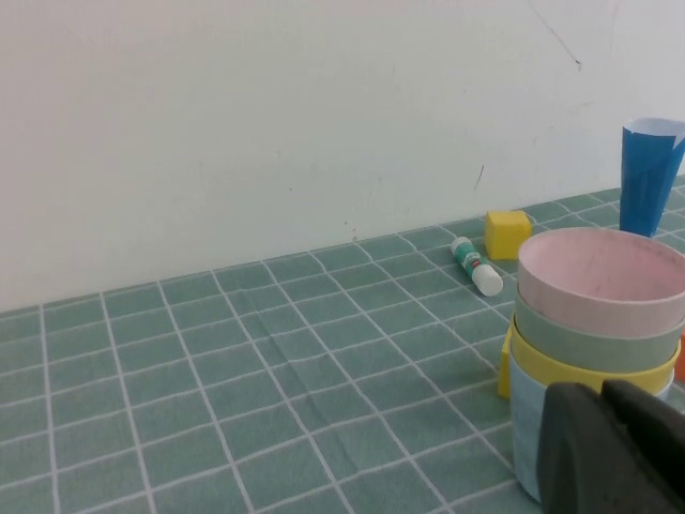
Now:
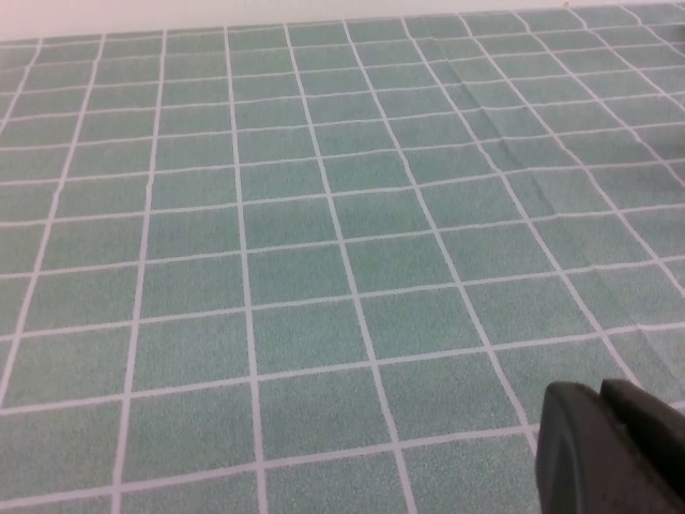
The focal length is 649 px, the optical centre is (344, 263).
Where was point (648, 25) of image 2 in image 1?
[421, 251]
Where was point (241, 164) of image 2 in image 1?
[58, 470]
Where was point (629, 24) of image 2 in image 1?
[407, 252]
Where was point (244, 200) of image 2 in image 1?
out of view
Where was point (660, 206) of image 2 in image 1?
[444, 444]
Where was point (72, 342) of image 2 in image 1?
out of view
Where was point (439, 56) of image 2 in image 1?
[248, 308]
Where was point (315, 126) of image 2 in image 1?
[133, 409]
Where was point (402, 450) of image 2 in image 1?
out of view
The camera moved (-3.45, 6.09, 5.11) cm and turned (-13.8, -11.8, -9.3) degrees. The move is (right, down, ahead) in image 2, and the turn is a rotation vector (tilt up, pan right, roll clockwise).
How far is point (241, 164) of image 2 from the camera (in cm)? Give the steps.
In image 1: (58, 470)
Lens distortion: small
Corrected for the turn = (58, 470) rotated by (13.8, 11.8, 9.3) degrees = (199, 266)
Shift in y = 266 - 164 = 102 px
Pixels from centre = 266 - 263 = 3 px
Depth = (focal length * move down - pixels from centre * move ahead) / shift = (649 * 6.09 - 3 * 5.11) / 102 = (3952.41 - 15.33) / 102 = 3937.08 / 102 = 38.6 cm
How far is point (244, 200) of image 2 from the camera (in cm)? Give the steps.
In image 1: out of view, so can't triangulate
Depth by eye ~ 36.2 cm
